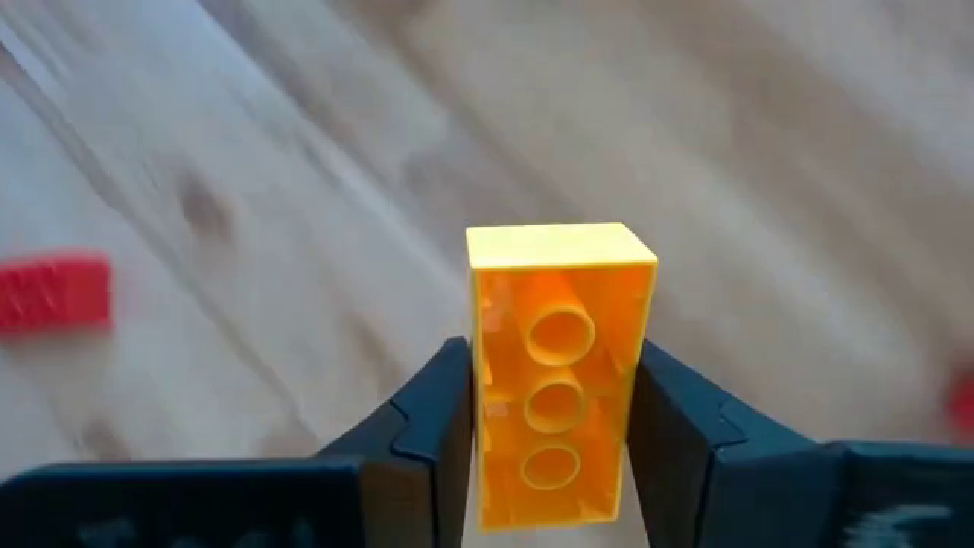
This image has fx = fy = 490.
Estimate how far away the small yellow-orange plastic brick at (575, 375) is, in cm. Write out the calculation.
Physical size: about 2.8 cm
Edges: (475, 379), (635, 373)
Size in pixels = sqrt((635 - 475)^2 + (379 - 373)^2) = 160 px
Depth = focal length * physical size / size in pixels = 490 * 2.8 / 160 = 8.6 cm
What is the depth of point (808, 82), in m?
0.20
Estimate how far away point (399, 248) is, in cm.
21.4
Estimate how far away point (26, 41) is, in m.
0.26
